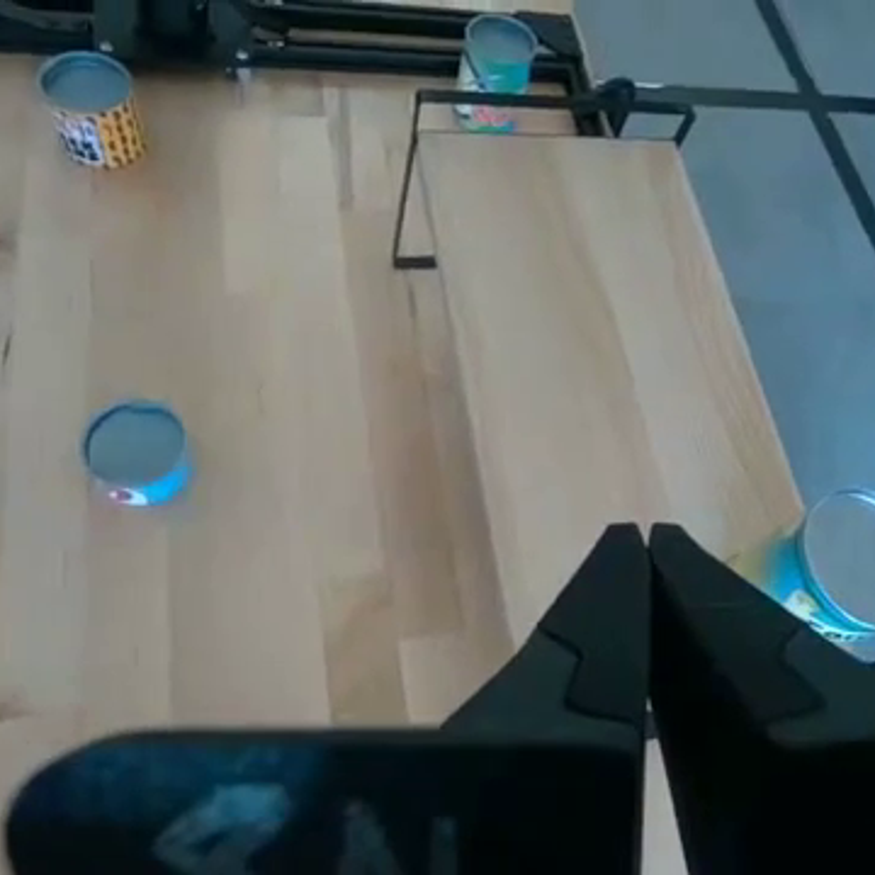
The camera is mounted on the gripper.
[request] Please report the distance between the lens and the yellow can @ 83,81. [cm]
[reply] 59.1 cm
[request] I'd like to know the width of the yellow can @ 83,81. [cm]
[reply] 5.6 cm
